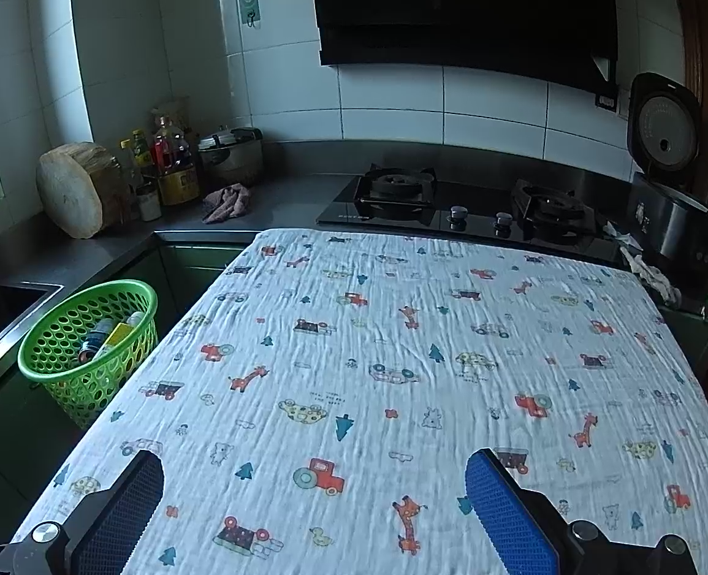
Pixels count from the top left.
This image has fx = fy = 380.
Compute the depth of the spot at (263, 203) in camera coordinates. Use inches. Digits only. 39.6
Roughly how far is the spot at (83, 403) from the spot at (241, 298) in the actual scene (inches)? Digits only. 11.8
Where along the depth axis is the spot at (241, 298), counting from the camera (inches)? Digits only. 21.9
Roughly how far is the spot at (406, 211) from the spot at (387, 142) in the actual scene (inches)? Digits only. 15.4
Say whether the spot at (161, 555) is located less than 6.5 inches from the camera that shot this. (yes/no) No
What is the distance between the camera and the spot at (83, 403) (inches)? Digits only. 17.3
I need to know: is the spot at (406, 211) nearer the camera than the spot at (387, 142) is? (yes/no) Yes
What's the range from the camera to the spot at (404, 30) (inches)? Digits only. 36.1
